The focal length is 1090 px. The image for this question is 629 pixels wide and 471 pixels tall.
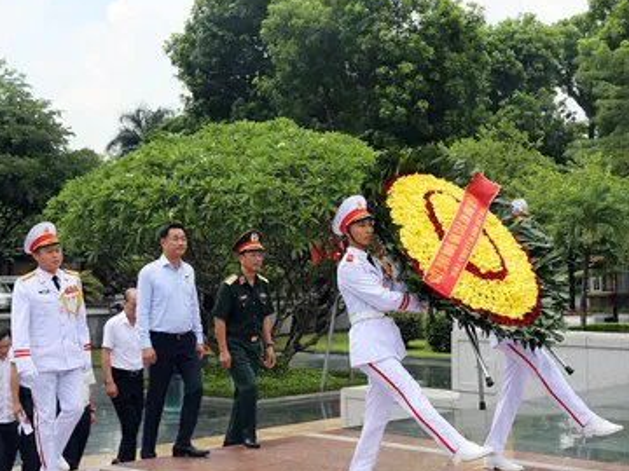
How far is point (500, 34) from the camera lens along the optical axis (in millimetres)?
50864

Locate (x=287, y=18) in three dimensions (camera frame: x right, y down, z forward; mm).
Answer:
(-903, -7301, 36865)

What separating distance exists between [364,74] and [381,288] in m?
29.5

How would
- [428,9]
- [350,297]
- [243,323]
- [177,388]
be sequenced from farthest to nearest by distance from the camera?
[428,9]
[177,388]
[243,323]
[350,297]

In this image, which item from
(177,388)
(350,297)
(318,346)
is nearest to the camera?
(350,297)

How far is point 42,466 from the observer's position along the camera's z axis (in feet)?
27.8

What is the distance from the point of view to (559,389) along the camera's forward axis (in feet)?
26.2

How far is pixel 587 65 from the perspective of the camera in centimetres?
4016

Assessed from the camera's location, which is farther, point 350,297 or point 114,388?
point 114,388

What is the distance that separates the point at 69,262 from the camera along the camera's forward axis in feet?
128

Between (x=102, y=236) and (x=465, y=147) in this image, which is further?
(x=465, y=147)

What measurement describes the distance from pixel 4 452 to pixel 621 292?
37.5 metres

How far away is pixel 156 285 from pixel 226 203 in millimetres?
8877

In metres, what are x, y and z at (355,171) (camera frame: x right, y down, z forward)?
(0.70, -1.08, 18.57)

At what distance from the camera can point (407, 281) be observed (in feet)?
24.6

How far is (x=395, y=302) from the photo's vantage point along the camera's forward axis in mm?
7261

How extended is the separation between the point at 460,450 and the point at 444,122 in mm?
29611

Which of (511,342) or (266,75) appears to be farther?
(266,75)

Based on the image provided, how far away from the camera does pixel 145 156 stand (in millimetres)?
19361

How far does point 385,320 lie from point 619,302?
36036mm

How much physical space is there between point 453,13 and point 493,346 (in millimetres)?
28771

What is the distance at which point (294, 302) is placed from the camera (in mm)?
20231

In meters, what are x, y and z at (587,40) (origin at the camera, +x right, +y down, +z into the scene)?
(10.90, -7.77, 43.33)
